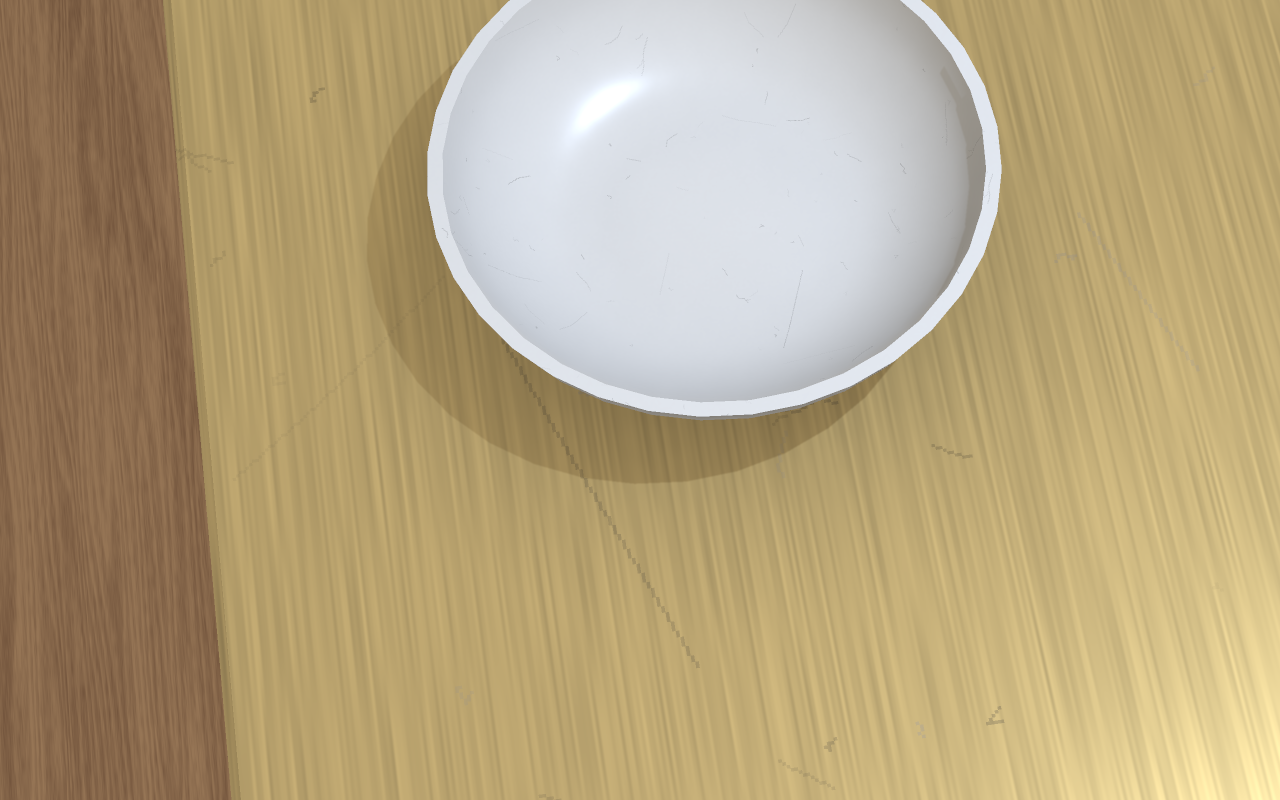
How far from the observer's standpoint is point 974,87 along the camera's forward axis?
23.64 inches

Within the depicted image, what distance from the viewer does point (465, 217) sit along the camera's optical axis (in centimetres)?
60.0

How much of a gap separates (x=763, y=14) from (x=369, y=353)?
107 millimetres

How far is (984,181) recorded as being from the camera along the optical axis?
0.59 metres

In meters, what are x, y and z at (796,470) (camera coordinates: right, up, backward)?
(0.030, -0.014, -0.593)

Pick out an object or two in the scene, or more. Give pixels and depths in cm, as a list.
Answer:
- bowl [713, 193]: 61.7 cm

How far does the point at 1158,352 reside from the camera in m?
0.60

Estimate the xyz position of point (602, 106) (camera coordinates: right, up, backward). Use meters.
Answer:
(-0.008, 0.060, -0.626)

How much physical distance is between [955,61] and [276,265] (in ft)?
0.47

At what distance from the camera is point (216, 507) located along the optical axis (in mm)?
593

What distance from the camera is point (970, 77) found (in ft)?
1.97

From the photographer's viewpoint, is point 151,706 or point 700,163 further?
point 151,706

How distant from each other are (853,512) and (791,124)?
0.283ft

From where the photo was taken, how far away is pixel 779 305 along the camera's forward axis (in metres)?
0.60

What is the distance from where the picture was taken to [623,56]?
0.63 metres

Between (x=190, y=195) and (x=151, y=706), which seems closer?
(x=190, y=195)

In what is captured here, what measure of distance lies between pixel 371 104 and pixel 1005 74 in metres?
0.13
